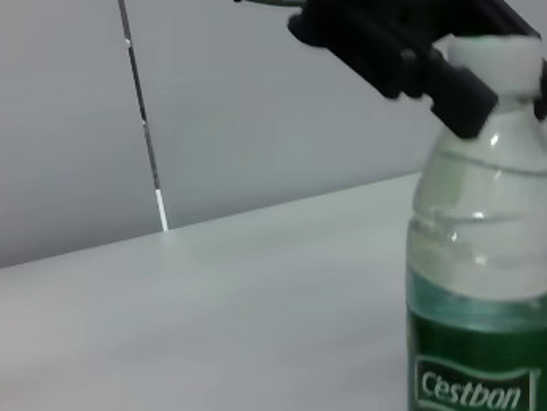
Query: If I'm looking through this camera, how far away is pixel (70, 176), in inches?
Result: 33.1 inches
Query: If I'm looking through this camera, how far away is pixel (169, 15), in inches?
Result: 32.4 inches
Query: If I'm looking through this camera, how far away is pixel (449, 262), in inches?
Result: 12.5 inches
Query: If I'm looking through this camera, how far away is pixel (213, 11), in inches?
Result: 32.7 inches
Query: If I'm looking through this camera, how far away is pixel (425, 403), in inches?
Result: 13.3 inches
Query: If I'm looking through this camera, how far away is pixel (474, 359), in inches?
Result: 12.5 inches
